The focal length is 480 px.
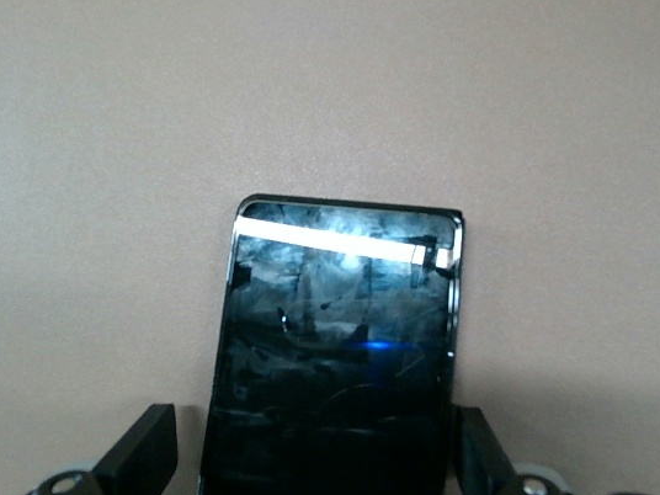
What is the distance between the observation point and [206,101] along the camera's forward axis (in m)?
0.172

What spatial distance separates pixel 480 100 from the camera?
160 millimetres

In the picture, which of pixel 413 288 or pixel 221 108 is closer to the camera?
pixel 413 288

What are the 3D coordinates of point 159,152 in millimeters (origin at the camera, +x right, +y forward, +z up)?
(-60, 171, 34)

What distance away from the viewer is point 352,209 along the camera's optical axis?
6.01 inches

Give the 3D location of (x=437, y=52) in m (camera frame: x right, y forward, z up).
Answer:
(0.038, 0.164, 0.068)

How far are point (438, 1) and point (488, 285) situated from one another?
0.101 m

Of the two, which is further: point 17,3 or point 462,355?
point 17,3

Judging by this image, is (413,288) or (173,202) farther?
(173,202)

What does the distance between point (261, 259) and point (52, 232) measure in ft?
0.261

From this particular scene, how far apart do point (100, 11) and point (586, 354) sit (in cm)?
21.0

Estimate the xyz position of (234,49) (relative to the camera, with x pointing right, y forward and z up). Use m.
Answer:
(-0.034, 0.173, 0.071)

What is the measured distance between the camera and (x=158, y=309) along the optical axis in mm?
165

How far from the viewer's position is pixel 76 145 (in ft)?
0.575

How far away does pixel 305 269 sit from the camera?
5.97 inches

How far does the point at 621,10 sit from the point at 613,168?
0.056 metres

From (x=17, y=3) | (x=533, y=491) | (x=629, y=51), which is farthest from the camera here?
(x=17, y=3)

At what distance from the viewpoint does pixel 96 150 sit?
0.174 metres

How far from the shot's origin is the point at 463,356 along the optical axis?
5.94 inches

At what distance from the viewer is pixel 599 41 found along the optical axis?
0.517 ft

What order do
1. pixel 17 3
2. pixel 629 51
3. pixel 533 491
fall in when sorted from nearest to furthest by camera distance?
pixel 533 491, pixel 629 51, pixel 17 3

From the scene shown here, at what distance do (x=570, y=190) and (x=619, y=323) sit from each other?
0.045 m

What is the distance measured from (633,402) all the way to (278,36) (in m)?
0.170
